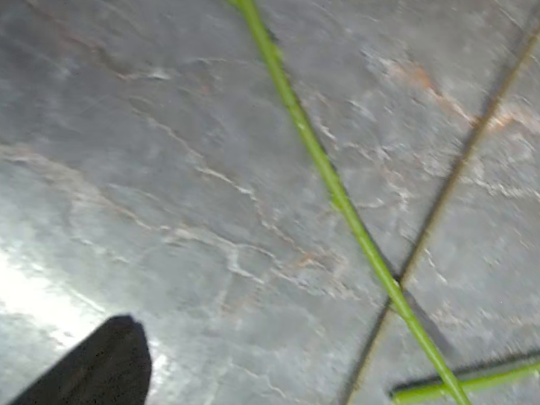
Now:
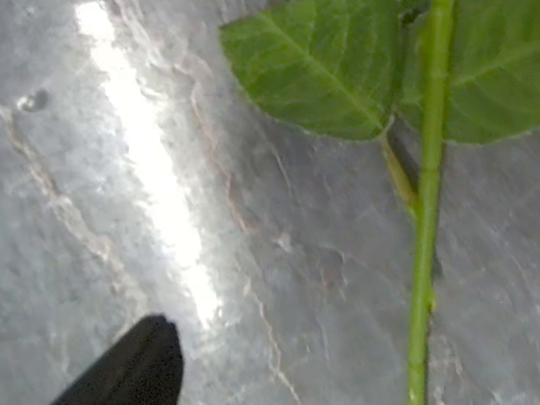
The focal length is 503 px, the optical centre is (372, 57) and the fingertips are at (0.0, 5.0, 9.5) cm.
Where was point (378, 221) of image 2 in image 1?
[216, 24]
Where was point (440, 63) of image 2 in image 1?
out of view
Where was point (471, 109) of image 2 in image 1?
out of view
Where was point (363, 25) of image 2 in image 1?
out of view
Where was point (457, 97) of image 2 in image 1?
out of view
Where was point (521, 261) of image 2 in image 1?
[321, 4]
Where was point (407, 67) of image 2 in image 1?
out of view
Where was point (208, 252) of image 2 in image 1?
[108, 110]
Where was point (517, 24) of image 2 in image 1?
out of view
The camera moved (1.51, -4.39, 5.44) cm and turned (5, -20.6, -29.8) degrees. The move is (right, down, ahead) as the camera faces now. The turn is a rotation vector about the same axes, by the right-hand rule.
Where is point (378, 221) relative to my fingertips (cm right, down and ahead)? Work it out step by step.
Same point in image 1: (216, 24)
Lens distortion: small
Without the rotation = (216, 24) rotated by (-5, 20.6, 29.8) degrees = (418, 42)
Shift in y = 42 - 221 = -179 px
Pixels from centre = 42 - 57 = -15 px
Depth = (focal length · move down - pixels from centre · move ahead) / shift = (503 · (-4.39) - (-15) · 5.44) / (-179) = (-2208.17 - (-81.6)) / (-179) = -2126.57 / (-179) = 11.9 cm
Right of the camera ≈ 0.1 cm
Down from the camera ≈ 3.6 cm
From the fingertips = (right, down, depth) - fingertips = (0.1, 3.6, 11.9) - (0.0, 5.0, 9.5) = (0.1, -1.4, 2.4) cm
If I closed now, would that point be between the fingertips? no
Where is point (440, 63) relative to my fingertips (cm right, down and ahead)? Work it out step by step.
Same point in image 1: out of view, so can't triangulate
Depth ≈ 10.9 cm
Right of the camera = (x - centre x) · depth / focal length = (440 - 372) · 10.9 / 503 = 1.5 cm
Down from the camera = (y - centre y) · depth / focal length = (63 - 57) · 10.9 / 503 = 0.1 cm
From the fingertips = (right, down, depth) - fingertips = (1.5, 0.1, 10.9) - (0.0, 5.0, 9.5) = (1.5, -4.9, 1.4) cm
If I closed now, would that point be between the fingertips? no
